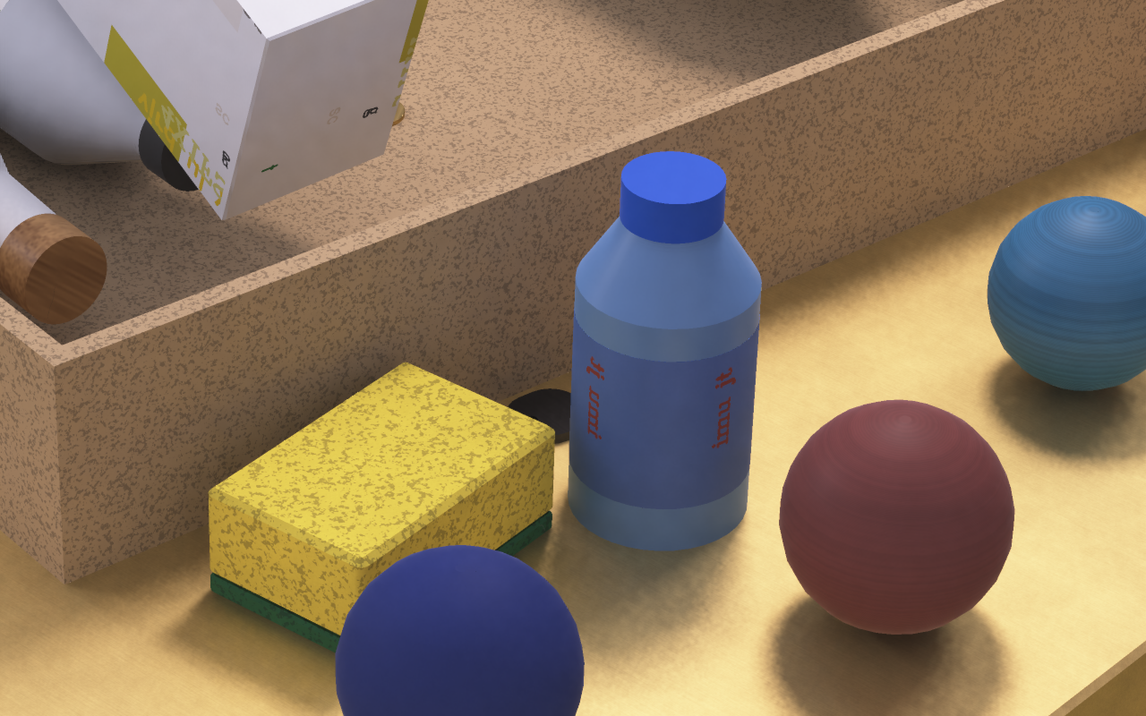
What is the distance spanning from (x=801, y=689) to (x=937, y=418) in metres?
0.085

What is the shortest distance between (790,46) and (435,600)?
44.5 centimetres

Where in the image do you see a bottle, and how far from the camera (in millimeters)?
(664, 363), 1133 millimeters

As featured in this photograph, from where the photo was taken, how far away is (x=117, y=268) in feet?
4.220

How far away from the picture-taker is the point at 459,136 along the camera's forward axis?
1.366m

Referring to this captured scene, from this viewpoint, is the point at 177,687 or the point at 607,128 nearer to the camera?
the point at 177,687

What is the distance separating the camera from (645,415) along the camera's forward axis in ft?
3.750

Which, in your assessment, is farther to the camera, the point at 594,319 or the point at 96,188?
the point at 96,188

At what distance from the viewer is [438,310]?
3.925ft

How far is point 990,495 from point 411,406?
0.175m

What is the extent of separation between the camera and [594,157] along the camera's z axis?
1.212 m

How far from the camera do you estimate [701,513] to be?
1164mm

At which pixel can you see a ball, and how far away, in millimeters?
(896, 516), 1095 millimeters

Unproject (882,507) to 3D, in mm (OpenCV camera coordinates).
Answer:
(85, 41, 1095)

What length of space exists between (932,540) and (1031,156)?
0.291 m

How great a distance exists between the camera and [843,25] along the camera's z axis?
56.82 inches

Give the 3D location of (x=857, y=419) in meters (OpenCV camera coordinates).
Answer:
(0.080, 0.017, 1.115)

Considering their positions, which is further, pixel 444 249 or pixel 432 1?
pixel 432 1

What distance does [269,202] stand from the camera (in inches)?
52.15
